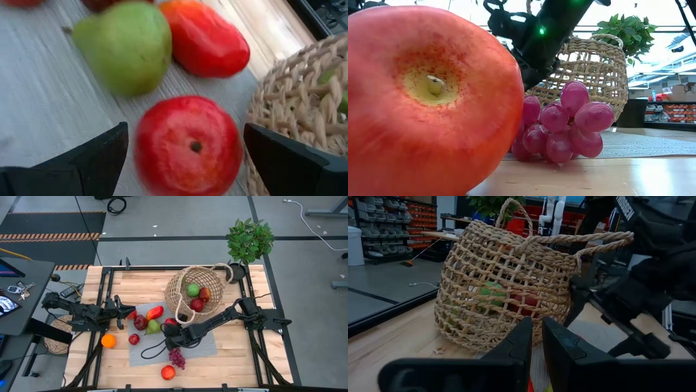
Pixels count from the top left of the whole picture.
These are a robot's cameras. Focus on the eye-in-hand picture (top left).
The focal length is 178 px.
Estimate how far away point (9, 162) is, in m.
0.123
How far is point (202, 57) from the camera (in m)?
0.172
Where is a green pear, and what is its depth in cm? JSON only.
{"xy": [126, 46], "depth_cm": 11.7}
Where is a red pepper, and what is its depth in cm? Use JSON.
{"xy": [208, 39], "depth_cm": 16.8}
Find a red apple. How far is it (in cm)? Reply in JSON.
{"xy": [189, 144], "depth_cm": 9.9}
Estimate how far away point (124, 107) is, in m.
0.167
